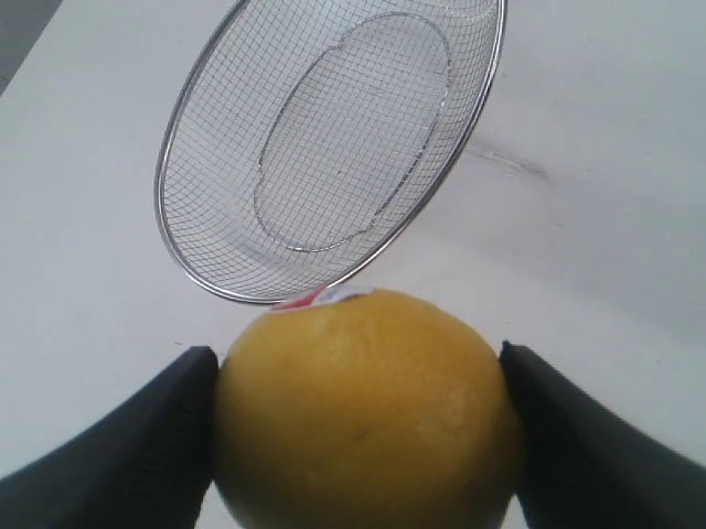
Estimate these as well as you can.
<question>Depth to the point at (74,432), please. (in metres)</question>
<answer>Estimated at 0.434 metres.</answer>
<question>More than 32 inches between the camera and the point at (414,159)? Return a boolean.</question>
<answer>false</answer>
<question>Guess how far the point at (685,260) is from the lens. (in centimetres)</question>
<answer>Estimated at 33.3 centimetres.</answer>
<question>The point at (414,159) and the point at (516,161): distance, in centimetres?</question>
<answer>It's about 7.2 centimetres.</answer>
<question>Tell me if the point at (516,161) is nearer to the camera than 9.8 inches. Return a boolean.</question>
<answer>false</answer>
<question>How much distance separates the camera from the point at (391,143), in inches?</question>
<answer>Roughly 16.3 inches.</answer>
